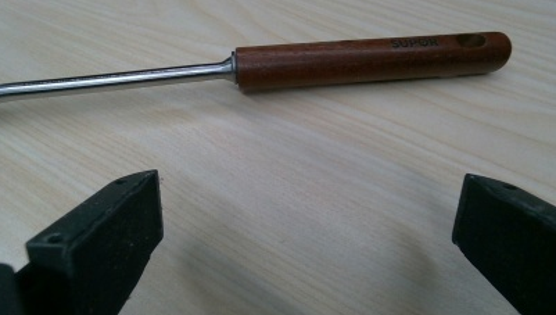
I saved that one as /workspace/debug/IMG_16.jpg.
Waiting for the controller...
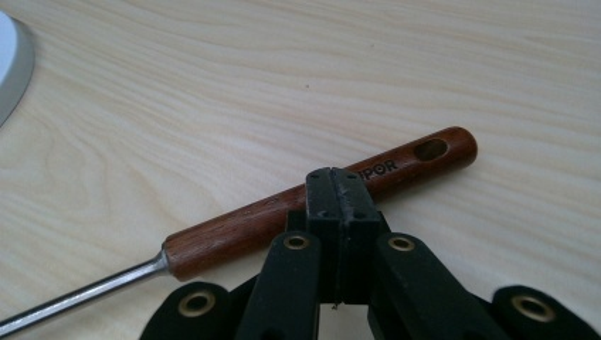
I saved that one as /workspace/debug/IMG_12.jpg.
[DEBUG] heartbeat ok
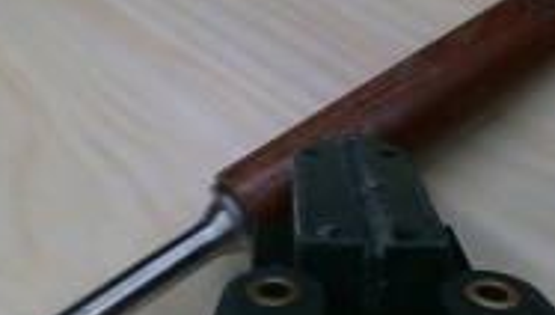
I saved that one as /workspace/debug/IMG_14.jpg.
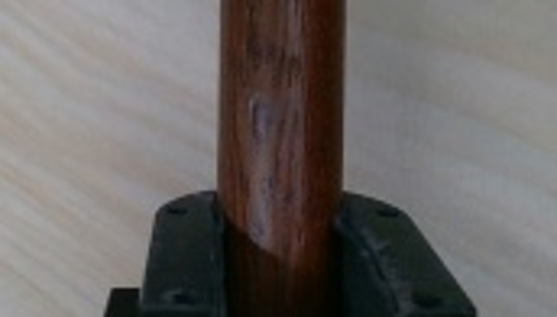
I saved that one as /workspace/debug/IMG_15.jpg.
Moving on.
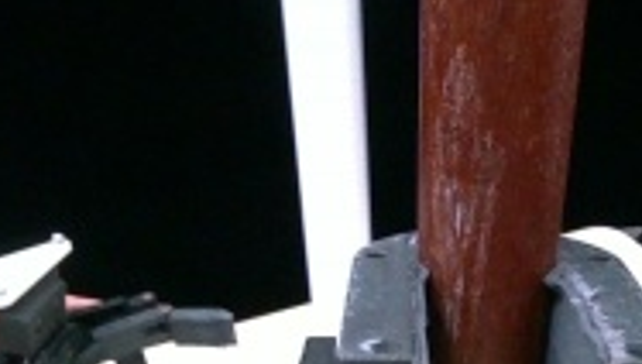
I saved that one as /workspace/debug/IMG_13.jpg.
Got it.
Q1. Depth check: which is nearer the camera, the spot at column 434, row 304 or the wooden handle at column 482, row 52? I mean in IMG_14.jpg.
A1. spot at column 434, row 304

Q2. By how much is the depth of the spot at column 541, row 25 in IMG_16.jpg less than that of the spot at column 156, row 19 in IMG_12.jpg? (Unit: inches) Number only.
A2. 2

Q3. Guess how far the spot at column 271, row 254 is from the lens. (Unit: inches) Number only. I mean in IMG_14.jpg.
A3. 3

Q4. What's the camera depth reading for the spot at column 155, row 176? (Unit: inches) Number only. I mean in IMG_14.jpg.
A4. 5

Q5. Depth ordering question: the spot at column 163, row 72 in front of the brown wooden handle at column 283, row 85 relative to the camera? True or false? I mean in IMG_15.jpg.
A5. False

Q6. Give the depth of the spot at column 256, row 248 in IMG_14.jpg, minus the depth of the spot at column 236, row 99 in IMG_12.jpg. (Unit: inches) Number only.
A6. -3

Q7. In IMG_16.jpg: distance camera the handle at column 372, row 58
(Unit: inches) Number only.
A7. 5

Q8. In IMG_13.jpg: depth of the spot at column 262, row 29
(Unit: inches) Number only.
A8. 41

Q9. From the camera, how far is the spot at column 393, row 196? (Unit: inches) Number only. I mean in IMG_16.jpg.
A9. 5

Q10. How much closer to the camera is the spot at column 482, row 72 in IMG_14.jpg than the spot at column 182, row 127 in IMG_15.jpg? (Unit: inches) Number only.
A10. 1

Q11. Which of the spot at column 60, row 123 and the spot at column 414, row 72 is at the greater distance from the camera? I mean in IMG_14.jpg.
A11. spot at column 60, row 123

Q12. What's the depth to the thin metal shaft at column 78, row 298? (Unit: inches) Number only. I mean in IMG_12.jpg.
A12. 4

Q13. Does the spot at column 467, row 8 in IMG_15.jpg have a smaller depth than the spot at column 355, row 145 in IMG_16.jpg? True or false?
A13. False

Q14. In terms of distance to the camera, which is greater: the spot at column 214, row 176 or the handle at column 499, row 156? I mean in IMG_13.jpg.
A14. spot at column 214, row 176

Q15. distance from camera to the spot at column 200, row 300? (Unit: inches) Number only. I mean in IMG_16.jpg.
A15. 4

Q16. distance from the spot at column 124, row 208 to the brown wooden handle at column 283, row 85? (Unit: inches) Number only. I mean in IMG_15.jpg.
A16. 3

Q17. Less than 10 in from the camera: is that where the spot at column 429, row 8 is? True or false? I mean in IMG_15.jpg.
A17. True

